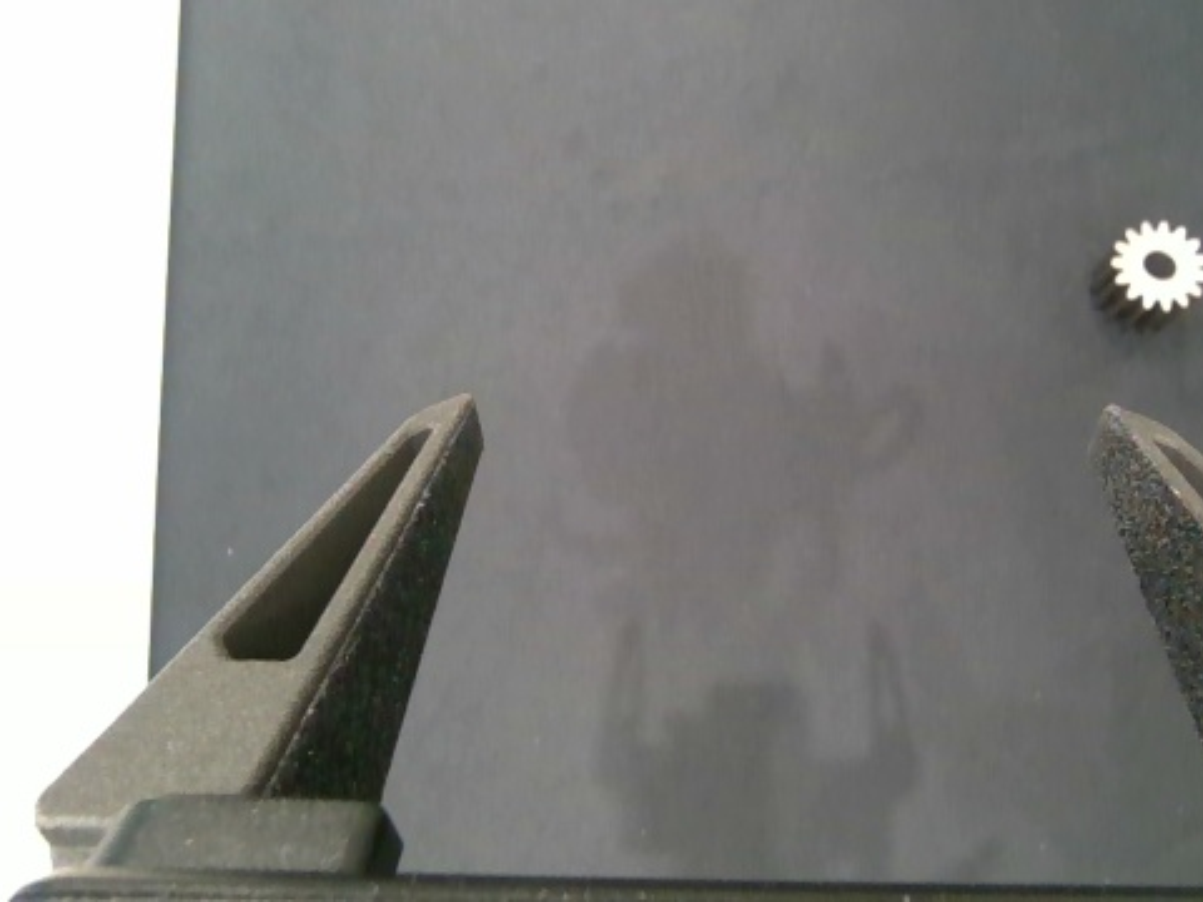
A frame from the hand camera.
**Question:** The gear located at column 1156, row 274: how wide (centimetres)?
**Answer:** 4.0 centimetres.

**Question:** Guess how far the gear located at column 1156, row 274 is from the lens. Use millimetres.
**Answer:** 366 millimetres.

